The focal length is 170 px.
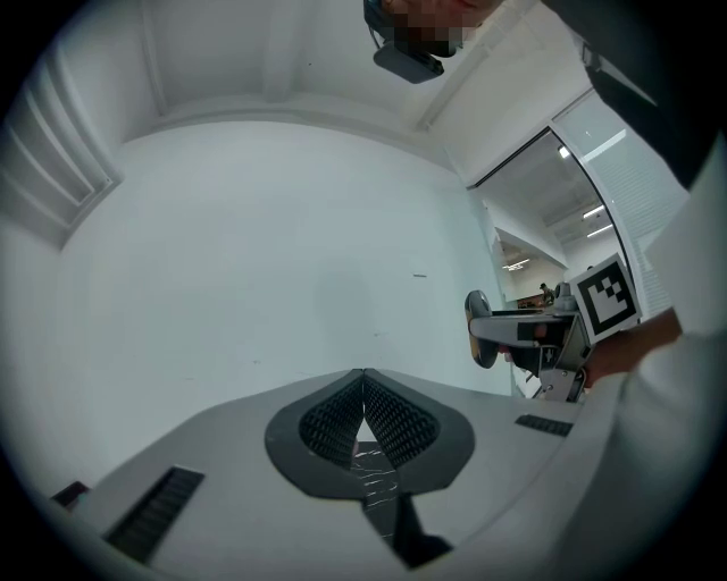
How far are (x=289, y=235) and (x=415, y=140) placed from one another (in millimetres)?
1569

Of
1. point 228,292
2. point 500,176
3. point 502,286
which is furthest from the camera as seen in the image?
point 500,176

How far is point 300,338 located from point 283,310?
4.94 inches

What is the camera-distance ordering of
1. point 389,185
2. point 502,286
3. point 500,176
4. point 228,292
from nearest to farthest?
point 228,292 < point 389,185 < point 502,286 < point 500,176

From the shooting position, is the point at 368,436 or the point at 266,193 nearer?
the point at 368,436

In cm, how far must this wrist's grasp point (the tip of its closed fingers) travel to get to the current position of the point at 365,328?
61.2

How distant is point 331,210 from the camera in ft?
2.50

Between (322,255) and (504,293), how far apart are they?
4.728 ft

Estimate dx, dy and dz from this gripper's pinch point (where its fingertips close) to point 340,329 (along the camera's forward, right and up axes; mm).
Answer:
(564, -100, -108)

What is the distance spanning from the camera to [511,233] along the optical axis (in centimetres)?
163.5

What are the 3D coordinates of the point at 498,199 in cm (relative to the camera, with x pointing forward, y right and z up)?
(168.3, 170.0, 114.5)

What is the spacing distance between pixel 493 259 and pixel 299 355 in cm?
154.2

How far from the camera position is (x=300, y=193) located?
72.0cm

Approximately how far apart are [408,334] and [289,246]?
2.157 ft

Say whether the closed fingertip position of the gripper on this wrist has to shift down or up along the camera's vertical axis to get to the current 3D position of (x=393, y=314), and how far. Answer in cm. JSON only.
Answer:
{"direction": "down", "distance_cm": 6.3}

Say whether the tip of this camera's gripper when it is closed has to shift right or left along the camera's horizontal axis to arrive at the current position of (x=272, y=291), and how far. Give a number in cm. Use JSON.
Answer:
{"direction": "left", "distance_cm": 35.5}

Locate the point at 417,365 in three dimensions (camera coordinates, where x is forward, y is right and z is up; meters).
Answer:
(0.762, 0.260, -0.367)

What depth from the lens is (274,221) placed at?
655 mm

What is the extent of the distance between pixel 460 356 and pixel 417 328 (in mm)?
360

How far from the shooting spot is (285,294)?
0.63 meters

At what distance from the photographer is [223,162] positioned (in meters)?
0.60

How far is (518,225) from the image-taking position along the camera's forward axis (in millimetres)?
1855

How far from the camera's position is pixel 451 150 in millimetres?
1417

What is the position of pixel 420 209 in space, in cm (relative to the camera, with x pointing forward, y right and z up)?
(98.6, 36.1, 50.5)

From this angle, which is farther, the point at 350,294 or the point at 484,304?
the point at 350,294

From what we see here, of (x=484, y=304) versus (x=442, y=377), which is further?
(x=442, y=377)

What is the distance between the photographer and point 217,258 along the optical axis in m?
0.55
